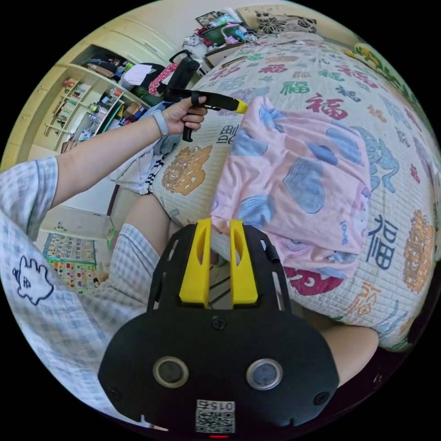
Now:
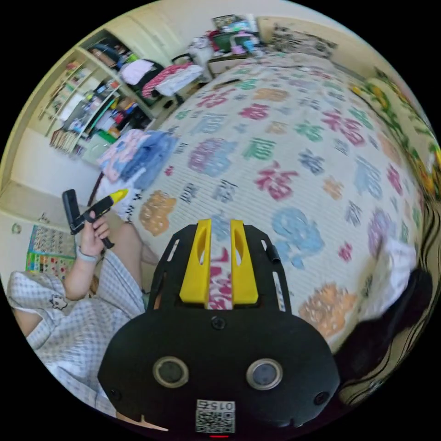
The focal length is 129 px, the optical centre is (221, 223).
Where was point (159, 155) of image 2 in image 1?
hidden
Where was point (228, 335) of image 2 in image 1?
on the gripper
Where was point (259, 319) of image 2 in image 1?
on the gripper
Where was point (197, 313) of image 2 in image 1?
on the gripper
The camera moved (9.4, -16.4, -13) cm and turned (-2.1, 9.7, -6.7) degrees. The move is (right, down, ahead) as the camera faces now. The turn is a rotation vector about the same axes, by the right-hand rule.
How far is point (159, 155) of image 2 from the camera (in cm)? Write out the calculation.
In image 1: hidden, so can't triangulate
Depth by eye ≈ 43.7 cm
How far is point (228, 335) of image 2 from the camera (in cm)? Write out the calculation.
In image 1: it moves with the camera, so can't triangulate
Depth by eye ≈ 4.0 cm
